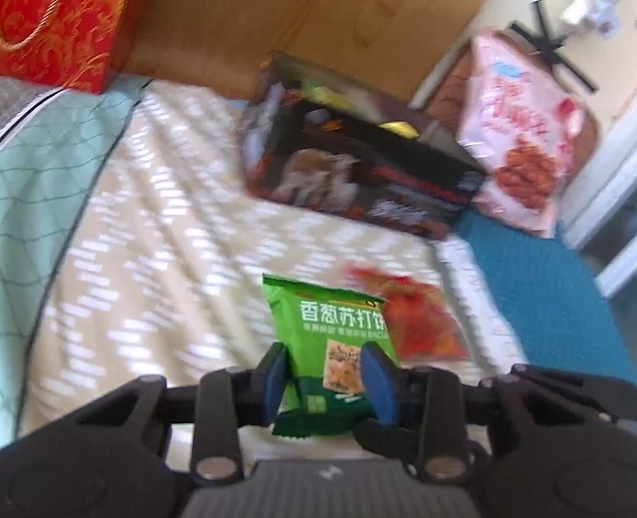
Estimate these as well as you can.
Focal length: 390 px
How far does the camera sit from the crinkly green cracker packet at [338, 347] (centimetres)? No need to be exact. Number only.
16
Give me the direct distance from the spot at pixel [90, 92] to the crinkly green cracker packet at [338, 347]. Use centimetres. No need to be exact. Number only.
32
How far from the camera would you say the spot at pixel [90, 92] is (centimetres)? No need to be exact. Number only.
29
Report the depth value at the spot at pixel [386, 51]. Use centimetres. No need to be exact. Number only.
42
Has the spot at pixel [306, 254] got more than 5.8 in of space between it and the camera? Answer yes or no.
Yes.
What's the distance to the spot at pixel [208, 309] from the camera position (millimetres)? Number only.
189
